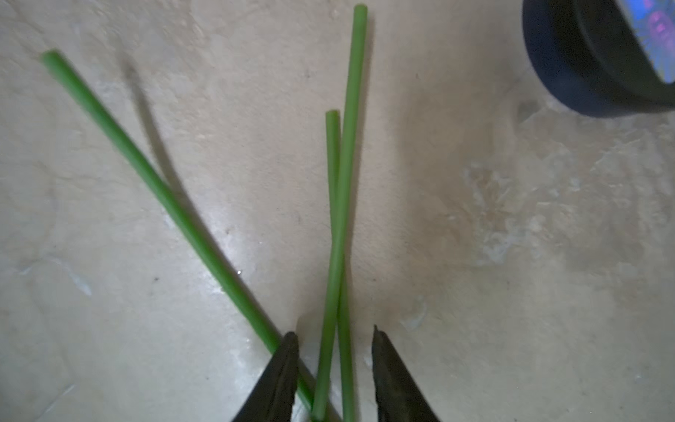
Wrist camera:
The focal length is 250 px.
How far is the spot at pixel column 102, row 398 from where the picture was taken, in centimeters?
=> 9.8 cm
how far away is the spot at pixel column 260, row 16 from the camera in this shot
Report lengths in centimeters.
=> 9.3 cm
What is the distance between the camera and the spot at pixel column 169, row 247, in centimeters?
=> 9.6 cm
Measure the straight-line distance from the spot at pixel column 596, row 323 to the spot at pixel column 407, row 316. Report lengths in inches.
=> 3.3 in
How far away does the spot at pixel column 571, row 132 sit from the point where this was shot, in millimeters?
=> 104 mm
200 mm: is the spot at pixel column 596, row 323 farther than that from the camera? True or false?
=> False
